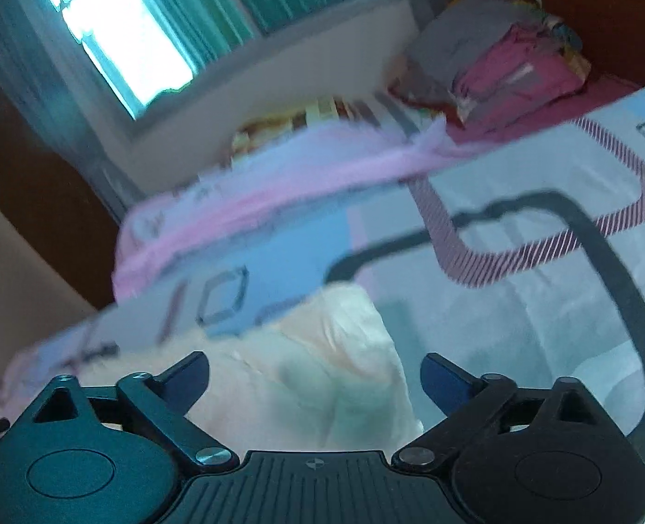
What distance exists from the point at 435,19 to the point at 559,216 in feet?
4.473

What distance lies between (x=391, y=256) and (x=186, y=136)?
160.4 cm

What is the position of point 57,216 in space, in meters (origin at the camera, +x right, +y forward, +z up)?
(-1.678, 1.724, 0.307)

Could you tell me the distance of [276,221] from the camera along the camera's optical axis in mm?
483

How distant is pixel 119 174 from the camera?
1.600 m

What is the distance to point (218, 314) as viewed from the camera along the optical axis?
1.195 feet

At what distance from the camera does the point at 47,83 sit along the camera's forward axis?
1169mm

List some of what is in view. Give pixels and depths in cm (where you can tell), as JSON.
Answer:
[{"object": "cream garment", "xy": [316, 370]}, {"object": "patterned bed sheet", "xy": [547, 324], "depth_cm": 19.3}]

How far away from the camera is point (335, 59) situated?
1.416 m

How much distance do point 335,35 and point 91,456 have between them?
5.555ft

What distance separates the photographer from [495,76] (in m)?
0.846

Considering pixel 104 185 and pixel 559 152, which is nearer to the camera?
pixel 559 152

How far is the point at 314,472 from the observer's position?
5.2 centimetres

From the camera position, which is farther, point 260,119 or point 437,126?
point 260,119

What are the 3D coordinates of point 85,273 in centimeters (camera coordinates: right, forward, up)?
(-164.2, 200.8, -6.5)

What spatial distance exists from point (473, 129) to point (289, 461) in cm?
105.0

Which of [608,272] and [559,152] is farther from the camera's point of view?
[559,152]

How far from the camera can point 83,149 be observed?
140.8 centimetres
